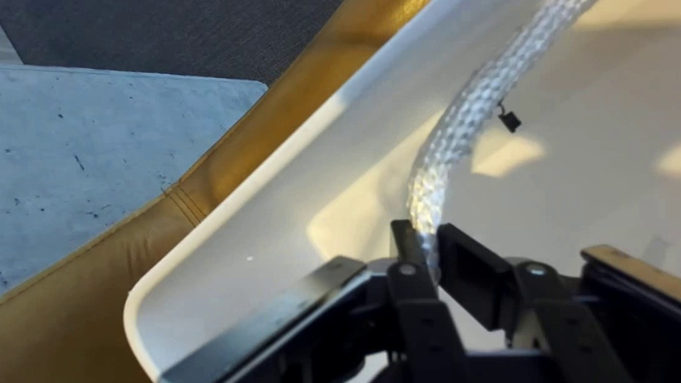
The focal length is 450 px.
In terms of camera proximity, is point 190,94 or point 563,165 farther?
point 190,94

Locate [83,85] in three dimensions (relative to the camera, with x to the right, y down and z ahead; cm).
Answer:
(-33.1, -13.6, 59.5)

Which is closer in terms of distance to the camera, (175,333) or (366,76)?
(366,76)

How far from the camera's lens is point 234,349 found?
9.2cm

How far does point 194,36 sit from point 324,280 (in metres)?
1.18

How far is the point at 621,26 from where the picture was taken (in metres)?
0.24

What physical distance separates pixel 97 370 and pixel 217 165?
137 millimetres

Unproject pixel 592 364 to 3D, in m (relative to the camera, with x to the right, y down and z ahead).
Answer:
(0.045, 0.031, 0.080)

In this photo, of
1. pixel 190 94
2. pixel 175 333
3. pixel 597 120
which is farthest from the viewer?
pixel 190 94

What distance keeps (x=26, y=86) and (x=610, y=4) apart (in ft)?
1.89

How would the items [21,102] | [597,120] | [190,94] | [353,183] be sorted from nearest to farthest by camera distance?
[597,120] < [353,183] < [21,102] < [190,94]

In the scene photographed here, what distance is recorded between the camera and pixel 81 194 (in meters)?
0.52

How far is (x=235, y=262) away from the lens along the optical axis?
0.25 meters

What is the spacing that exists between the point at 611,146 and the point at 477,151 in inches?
2.83

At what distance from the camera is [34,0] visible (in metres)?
1.28

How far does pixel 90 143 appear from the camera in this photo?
561mm

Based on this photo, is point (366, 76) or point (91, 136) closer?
point (366, 76)

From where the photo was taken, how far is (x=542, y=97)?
25.8 cm

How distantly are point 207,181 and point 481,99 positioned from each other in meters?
0.20

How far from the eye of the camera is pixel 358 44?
0.862 ft

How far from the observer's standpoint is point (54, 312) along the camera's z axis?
0.25m

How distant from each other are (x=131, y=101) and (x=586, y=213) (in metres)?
0.61

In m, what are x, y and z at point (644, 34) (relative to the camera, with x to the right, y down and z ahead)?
(0.161, -0.083, 0.238)
